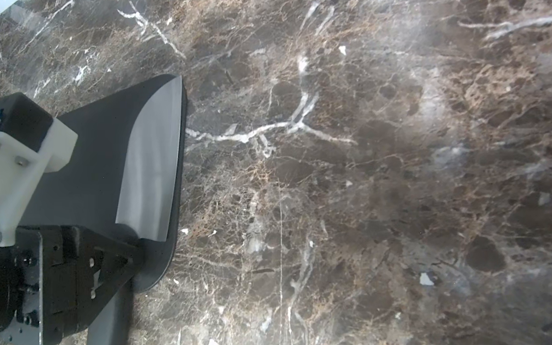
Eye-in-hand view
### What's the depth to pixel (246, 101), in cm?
Roughly 25.9 centimetres.

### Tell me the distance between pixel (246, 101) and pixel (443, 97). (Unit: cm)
Roughly 13.9 centimetres.

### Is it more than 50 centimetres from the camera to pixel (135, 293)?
No.

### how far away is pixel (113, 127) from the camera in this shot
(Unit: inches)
Roughly 12.6 inches.

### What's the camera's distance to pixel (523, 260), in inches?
Roughly 6.4 inches.

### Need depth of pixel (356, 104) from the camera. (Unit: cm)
Roughly 21.9 centimetres.

